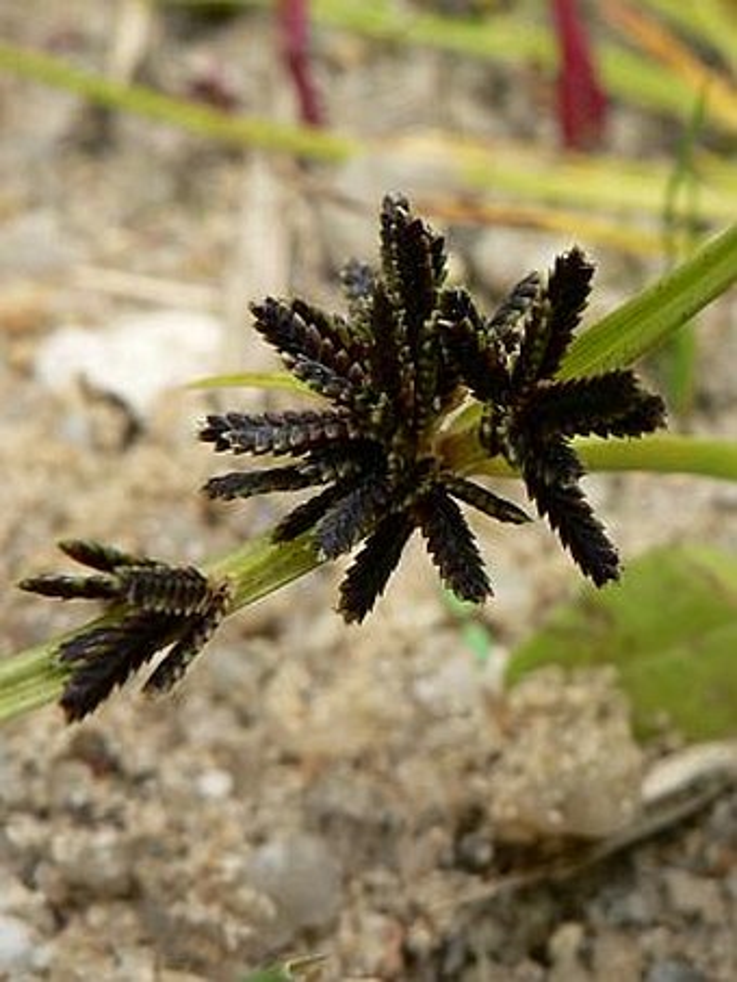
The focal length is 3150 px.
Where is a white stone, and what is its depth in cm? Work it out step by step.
Position in the image: (133, 354)
Endpoints: (35, 367), (220, 343)
Span in pixels = sqrt((220 - 35)**2 + (367 - 343)**2) = 187 px
Real span ~ 1.3 cm
Distance from the camera = focal length * real span / span in pixels = 3150 * 1.3 / 187 = 21.9 cm
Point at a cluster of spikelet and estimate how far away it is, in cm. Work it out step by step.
Position in the image: (382, 447)
Endpoints: (61, 651), (590, 282)
Span in pixels = sqrt((590 - 61)**2 + (651 - 282)**2) = 645 px
Real span ~ 3.0 cm
Distance from the camera = focal length * real span / span in pixels = 3150 * 3.0 / 645 = 14.7 cm
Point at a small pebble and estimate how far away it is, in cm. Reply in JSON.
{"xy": [300, 881], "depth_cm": 18.3}
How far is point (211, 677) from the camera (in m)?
0.199
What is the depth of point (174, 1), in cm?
26.9
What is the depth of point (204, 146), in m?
0.255
